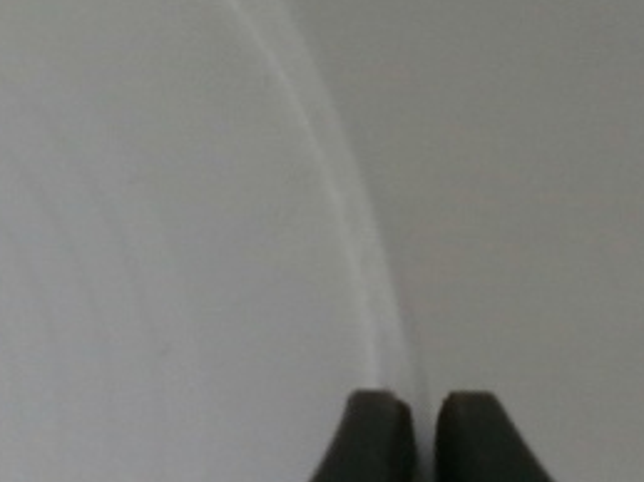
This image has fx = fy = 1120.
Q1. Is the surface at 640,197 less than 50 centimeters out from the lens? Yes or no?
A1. Yes.

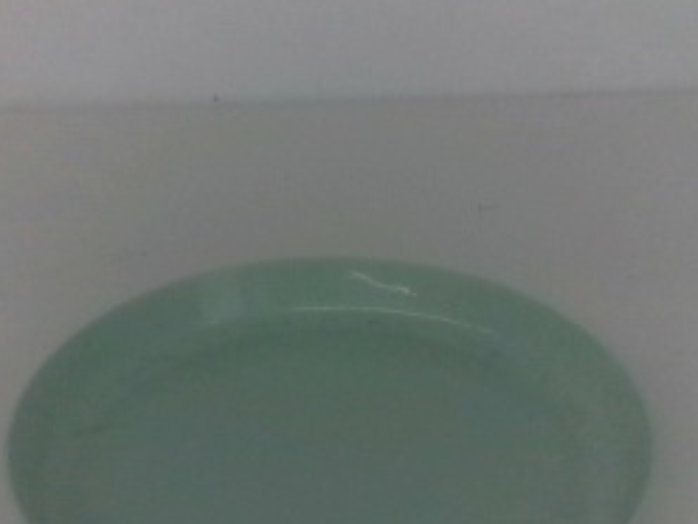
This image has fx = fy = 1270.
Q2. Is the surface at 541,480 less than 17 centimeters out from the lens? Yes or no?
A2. No.

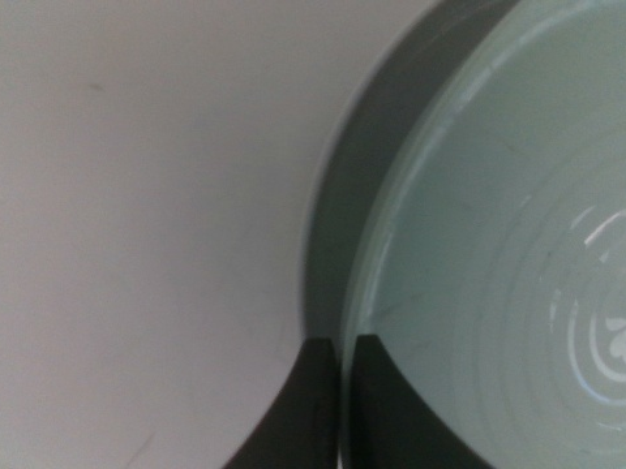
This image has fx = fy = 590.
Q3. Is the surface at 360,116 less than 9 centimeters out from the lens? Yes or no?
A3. No.

